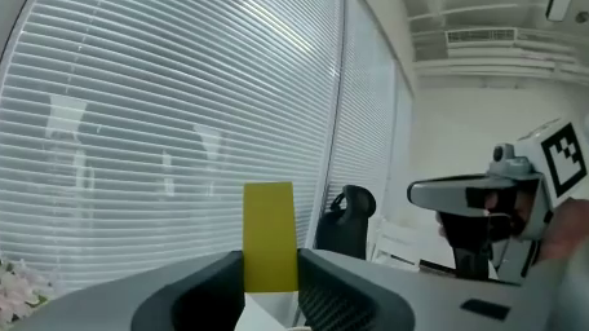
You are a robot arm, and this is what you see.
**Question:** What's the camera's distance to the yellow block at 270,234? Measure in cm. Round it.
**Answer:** About 11 cm from the camera.

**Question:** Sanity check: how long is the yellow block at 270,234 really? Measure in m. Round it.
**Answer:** My estimate is 0.06 m.

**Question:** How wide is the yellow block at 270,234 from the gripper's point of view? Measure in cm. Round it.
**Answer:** About 3 cm across.

